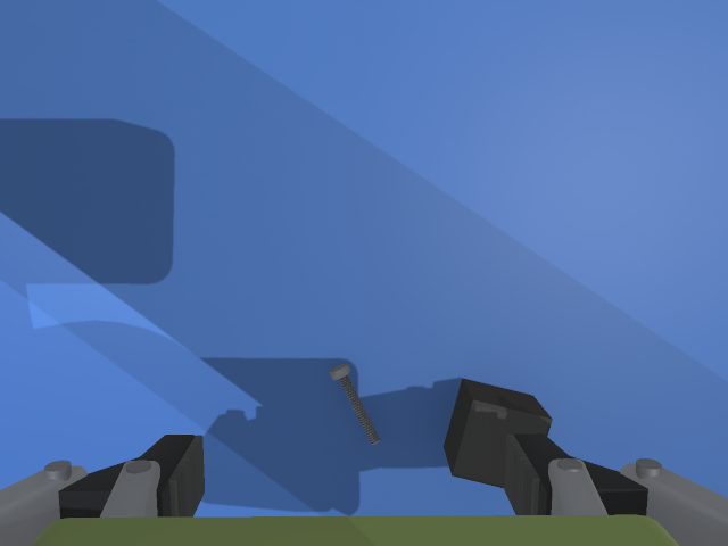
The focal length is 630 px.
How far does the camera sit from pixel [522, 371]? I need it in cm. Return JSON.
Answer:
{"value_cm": 17.8}
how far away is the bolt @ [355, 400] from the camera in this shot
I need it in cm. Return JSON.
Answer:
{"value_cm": 17.6}
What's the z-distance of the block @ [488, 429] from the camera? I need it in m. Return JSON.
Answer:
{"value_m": 0.159}
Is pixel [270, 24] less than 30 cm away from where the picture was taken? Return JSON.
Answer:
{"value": true}
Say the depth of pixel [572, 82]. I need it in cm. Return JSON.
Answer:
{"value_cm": 16.8}
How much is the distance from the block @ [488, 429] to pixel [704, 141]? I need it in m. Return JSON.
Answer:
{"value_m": 0.097}
